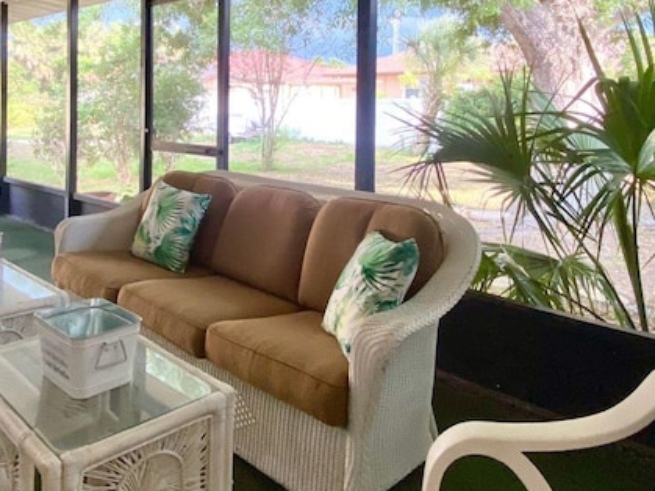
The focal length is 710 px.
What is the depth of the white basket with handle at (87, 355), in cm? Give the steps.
Edge pixels: (36, 330), (140, 330)
Physical span: about 23.4 cm
Apparent span = 140 - 36 = 104 px
Distance from the camera = focal length * physical span / apparent span = 710 * 23.4 / 104 = 159.8 cm
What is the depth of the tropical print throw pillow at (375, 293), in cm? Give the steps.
Edge pixels: (413, 238), (344, 355)
Physical span: about 39.3 cm
Apparent span = sqrt((413 - 344)^2 + (355 - 238)^2) = 136 px
Distance from the camera = focal length * physical span / apparent span = 710 * 39.3 / 136 = 205.2 cm
